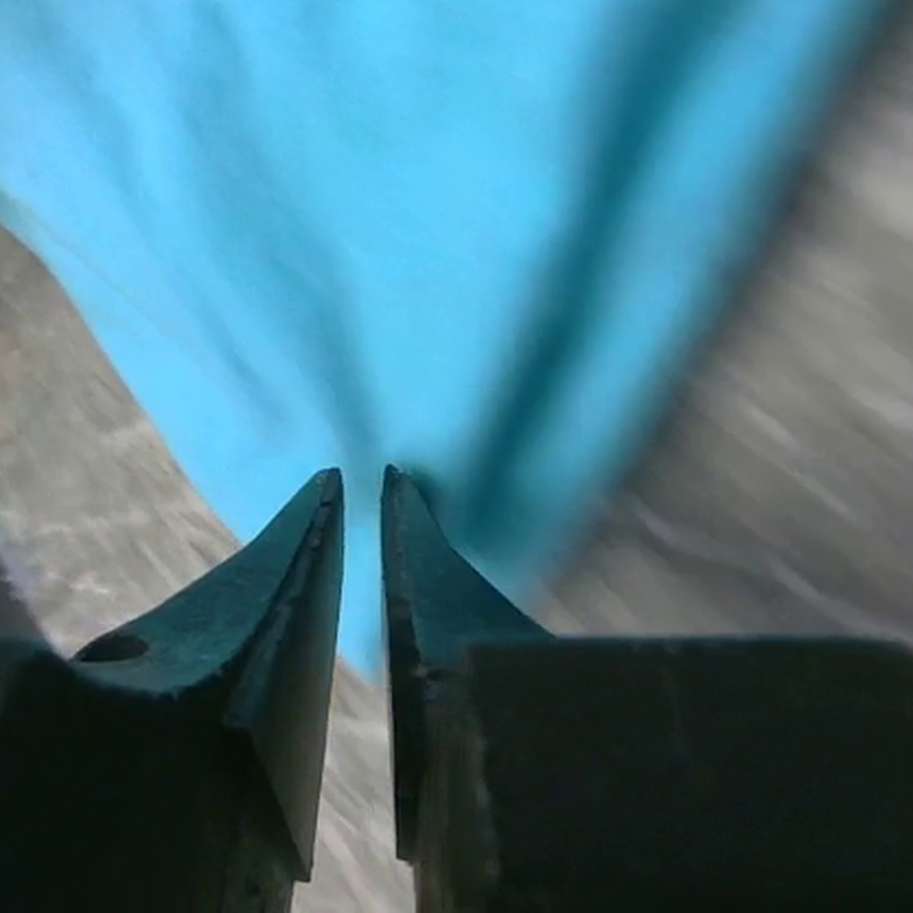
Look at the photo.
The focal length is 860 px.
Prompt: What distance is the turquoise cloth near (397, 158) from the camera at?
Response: Roughly 13 cm.

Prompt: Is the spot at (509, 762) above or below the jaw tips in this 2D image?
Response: Below.

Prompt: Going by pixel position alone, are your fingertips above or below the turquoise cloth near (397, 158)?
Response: Below.

